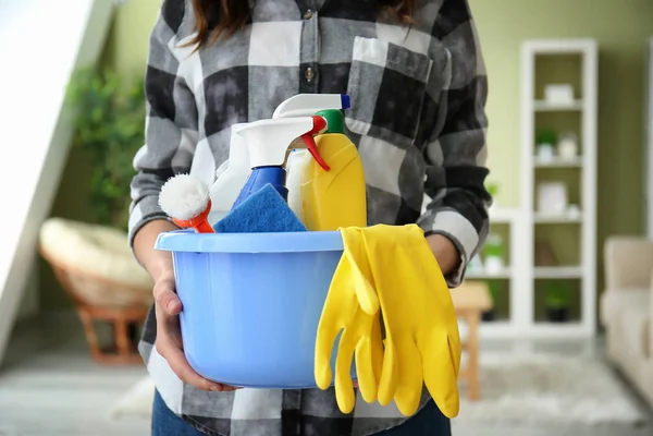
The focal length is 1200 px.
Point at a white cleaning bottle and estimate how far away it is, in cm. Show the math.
Pixel: (230, 177)
Endpoints: (214, 222), (246, 123)
Size in the image = sqrt((246 - 214)^2 + (222 - 123)^2) = 104 px
Real size ≈ 14.5 cm
Depth = focal length * real size / size in the image = 1200 * 14.5 / 104 = 167.3 cm
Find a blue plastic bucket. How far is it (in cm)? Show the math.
Pixel: (254, 302)
Endpoints: (219, 234), (293, 387)
Size in the image = sqrt((293 - 219)^2 + (387 - 234)^2) = 170 px
Real size ≈ 21.1 cm
Depth = focal length * real size / size in the image = 1200 * 21.1 / 170 = 148.9 cm
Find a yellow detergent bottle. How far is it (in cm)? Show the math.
Pixel: (334, 182)
Endpoints: (333, 230), (334, 109)
Size in the image = sqrt((334 - 333)^2 + (230 - 109)^2) = 121 px
Real size ≈ 16.3 cm
Depth = focal length * real size / size in the image = 1200 * 16.3 / 121 = 161.7 cm
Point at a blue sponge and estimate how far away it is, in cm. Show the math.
Pixel: (260, 215)
Endpoints: (213, 226), (293, 212)
Size in the image = sqrt((293 - 213)^2 + (226 - 212)^2) = 81 px
Real size ≈ 10.1 cm
Depth = focal length * real size / size in the image = 1200 * 10.1 / 81 = 149.6 cm
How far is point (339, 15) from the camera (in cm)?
197.5
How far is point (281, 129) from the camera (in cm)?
156.4
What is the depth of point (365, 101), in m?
1.95
